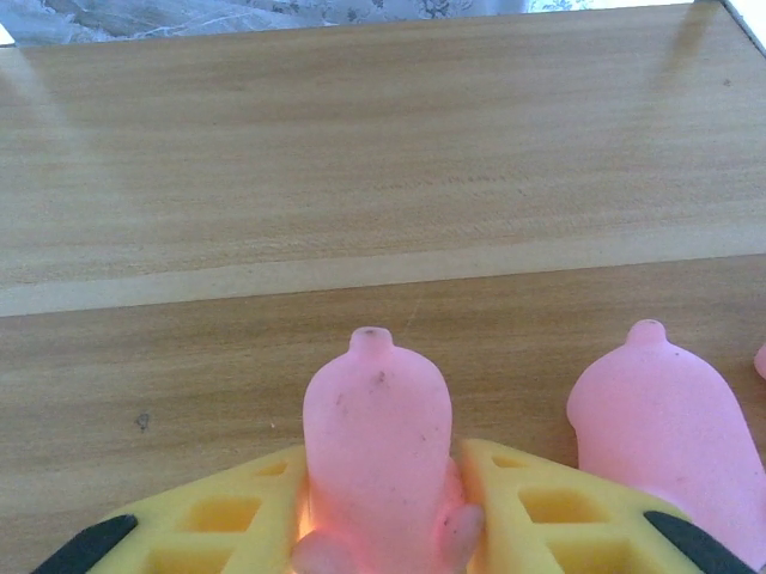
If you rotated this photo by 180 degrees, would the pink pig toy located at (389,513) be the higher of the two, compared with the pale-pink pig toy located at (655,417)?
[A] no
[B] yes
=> [B] yes
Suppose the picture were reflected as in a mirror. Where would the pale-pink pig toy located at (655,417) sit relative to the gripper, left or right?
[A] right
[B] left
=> [B] left
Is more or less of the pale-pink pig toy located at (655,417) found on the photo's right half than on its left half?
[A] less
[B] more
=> [B] more
